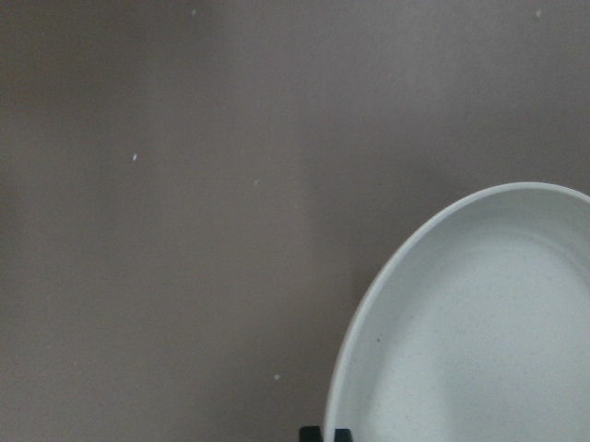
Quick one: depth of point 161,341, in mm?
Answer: 191 millimetres
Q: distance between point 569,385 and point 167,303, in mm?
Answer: 195 millimetres
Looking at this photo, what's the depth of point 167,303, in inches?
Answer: 7.6 inches
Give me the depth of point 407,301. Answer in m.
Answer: 0.188 metres
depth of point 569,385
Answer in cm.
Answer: 20.7 centimetres
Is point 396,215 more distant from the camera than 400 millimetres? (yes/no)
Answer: no
